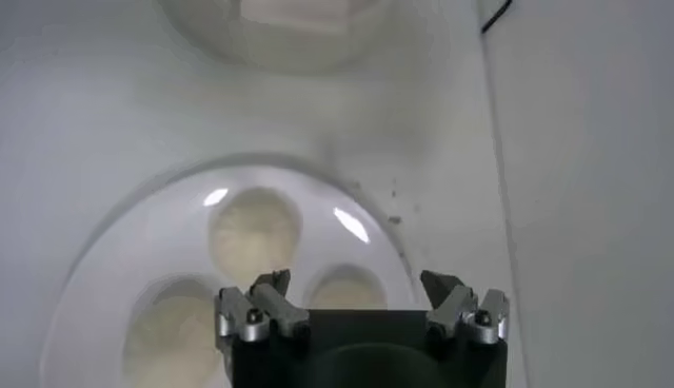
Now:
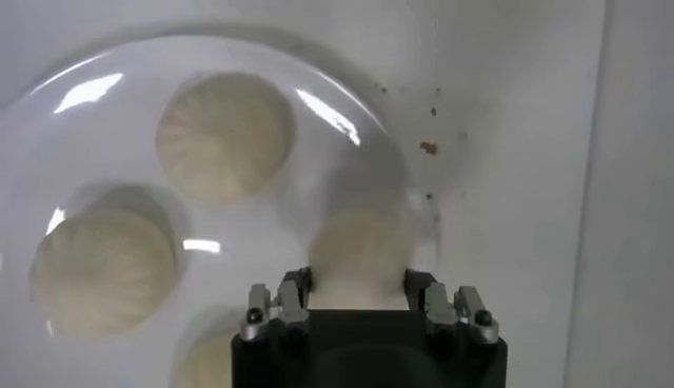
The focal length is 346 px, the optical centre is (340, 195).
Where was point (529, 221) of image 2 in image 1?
[475, 263]
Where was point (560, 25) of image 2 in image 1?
[467, 127]
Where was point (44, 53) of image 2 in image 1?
[120, 190]
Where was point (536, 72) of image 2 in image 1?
[458, 158]
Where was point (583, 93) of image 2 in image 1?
[492, 168]
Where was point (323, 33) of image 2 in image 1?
[312, 152]
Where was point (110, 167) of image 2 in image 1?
[171, 265]
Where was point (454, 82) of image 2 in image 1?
[404, 173]
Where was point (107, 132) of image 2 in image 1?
[169, 240]
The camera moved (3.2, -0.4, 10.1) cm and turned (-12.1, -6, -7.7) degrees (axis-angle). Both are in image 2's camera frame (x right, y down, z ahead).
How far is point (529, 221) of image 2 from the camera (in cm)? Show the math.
Match in image 1: (475, 263)
Lens distortion: small
Without the rotation = (475, 263) rotated by (12.1, 6, 7.7) degrees = (509, 211)
Disparity in x = 509 - 529 = -20 px
Pixels from centre = 509 - 340 = 169 px
Depth = (focal length * move right - pixels from centre * move ahead) / disparity = (346 * 3.2 - 169 * 10.1) / (-20) = (1107.2 - 1706.9) / (-20) = -599.7 / (-20) = 30.0 cm
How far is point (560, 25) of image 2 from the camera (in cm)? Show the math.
Match in image 1: (467, 127)
Lens distortion: small
Without the rotation = (467, 127) rotated by (12.1, 6, 7.7) degrees = (534, 64)
Disparity in y = 64 - 25 = 39 px
Pixels from centre = 64 - 195 = -131 px
Depth = (focal length * move down - pixels from centre * move ahead) / disparity = (346 * (-0.4) - (-131) * 10.1) / 39 = (-138.4 - (-1323.1)) / 39 = 1184.7 / 39 = 30.4 cm
